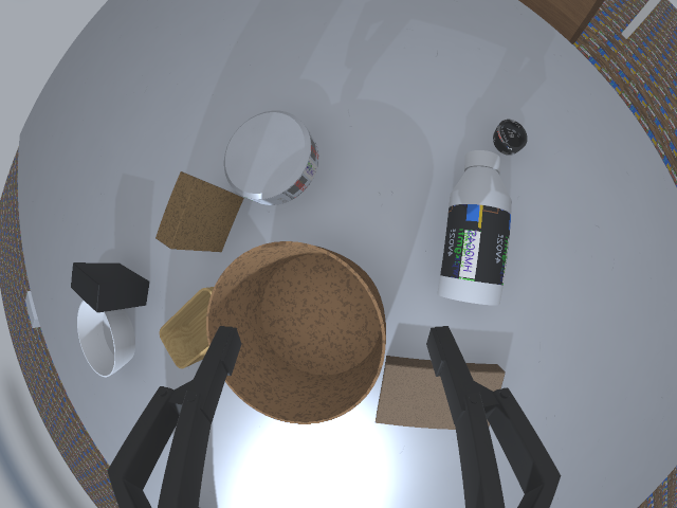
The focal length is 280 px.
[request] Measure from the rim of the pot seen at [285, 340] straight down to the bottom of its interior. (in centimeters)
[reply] 7.8 centimeters
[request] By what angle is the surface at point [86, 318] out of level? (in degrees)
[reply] 77°
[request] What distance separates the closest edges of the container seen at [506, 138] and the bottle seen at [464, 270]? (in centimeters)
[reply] 2.3 centimeters
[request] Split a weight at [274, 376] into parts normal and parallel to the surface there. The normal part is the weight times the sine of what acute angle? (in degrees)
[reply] 3°
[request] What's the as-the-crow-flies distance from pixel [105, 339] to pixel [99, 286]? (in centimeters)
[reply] 16.9 centimeters
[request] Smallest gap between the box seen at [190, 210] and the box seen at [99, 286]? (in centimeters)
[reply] 10.3 centimeters
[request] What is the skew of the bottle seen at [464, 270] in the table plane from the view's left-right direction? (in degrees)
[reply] 81°
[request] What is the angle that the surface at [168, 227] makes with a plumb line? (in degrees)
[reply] 90°
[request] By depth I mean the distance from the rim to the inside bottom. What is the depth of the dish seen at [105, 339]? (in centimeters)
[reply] 4.2 centimeters
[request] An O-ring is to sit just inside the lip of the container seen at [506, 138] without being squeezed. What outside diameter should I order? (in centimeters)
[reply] 2.6 centimeters
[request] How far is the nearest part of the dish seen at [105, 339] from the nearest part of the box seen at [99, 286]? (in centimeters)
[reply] 1.4 centimeters
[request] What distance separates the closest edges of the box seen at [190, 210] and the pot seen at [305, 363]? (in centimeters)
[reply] 5.8 centimeters
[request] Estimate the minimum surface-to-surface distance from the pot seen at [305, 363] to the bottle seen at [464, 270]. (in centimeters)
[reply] 4.3 centimeters
